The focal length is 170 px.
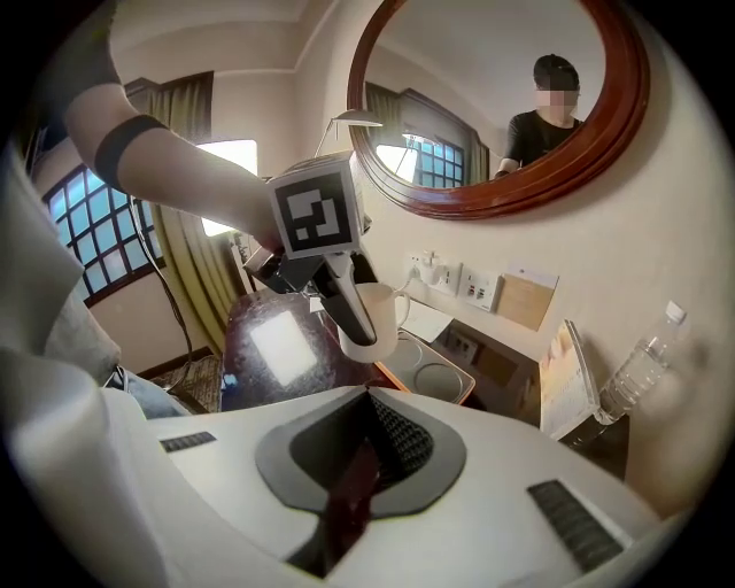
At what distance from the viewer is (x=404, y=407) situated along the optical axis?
86 millimetres

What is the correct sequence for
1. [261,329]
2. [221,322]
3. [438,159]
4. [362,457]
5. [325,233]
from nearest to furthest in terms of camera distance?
1. [325,233]
2. [362,457]
3. [438,159]
4. [261,329]
5. [221,322]

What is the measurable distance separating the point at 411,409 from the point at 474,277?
1.175 ft

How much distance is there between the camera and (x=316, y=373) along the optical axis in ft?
1.019

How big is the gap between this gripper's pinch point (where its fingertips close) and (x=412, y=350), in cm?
23.7

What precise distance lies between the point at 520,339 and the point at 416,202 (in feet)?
1.298

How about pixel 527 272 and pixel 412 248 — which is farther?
pixel 412 248

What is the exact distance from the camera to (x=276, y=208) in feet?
0.373

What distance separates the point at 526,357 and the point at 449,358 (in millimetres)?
175

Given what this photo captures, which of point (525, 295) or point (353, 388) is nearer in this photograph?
point (353, 388)

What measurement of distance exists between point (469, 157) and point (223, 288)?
4.970 ft

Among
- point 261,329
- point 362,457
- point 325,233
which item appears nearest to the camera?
point 325,233

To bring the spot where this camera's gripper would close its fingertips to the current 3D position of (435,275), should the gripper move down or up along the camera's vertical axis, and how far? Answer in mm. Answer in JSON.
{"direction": "up", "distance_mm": 103}

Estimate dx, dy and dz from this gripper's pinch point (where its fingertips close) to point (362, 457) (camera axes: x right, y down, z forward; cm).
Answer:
(-0.3, 15.8, 7.2)

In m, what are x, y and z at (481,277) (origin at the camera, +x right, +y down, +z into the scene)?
(0.244, -0.043, 0.339)

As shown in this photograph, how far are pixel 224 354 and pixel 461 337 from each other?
58.4 cm

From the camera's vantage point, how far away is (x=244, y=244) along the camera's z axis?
2.511ft

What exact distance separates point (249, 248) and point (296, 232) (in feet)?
3.001

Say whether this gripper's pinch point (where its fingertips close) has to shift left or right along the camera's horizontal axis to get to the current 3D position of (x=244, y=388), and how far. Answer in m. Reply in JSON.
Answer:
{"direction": "left", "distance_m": 0.243}

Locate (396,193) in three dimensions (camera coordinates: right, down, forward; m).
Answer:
(0.073, -0.285, 0.432)

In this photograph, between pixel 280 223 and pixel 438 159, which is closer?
pixel 280 223

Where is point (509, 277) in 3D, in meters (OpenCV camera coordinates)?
(0.277, -0.039, 0.289)

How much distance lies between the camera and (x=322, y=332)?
1.372 ft

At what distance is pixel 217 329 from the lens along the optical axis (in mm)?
1121

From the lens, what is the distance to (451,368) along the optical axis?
272 millimetres

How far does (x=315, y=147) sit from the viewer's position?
750mm

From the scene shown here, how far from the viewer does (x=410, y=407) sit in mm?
86
